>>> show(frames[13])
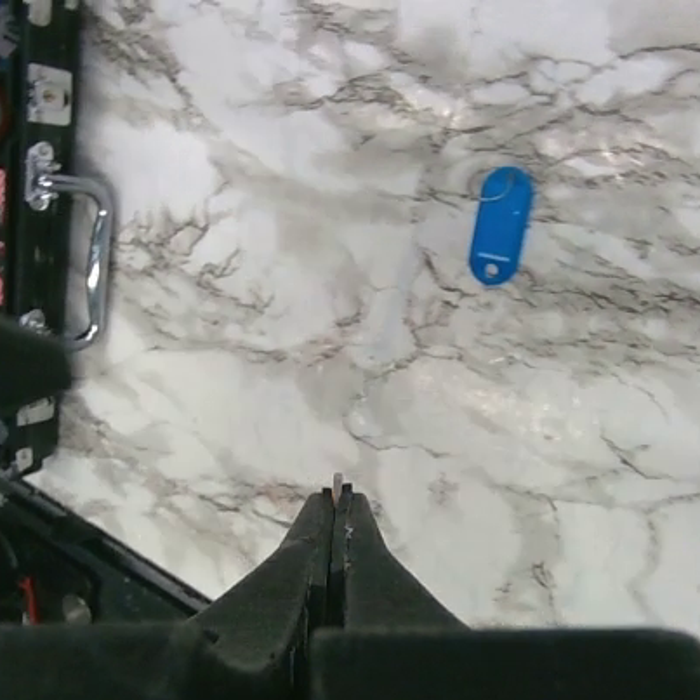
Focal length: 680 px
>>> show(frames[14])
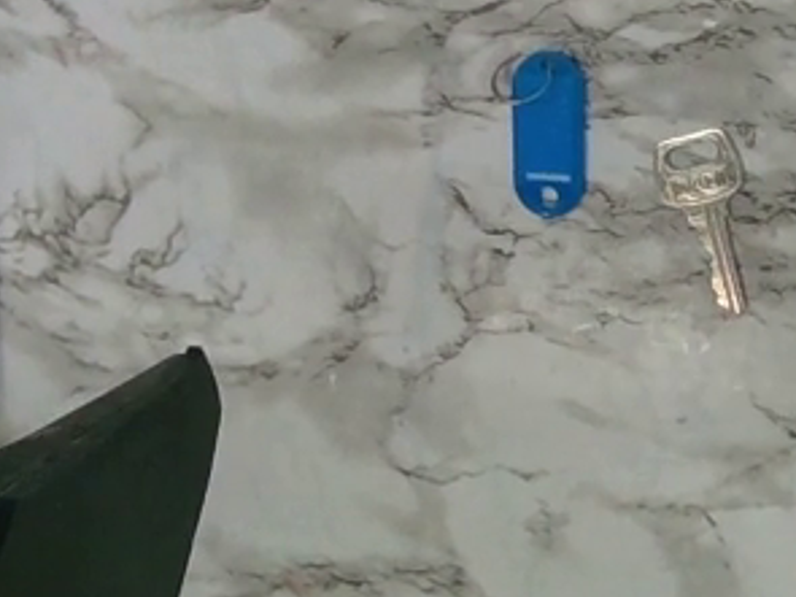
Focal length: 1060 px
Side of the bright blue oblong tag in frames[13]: right.
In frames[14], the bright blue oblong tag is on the right.
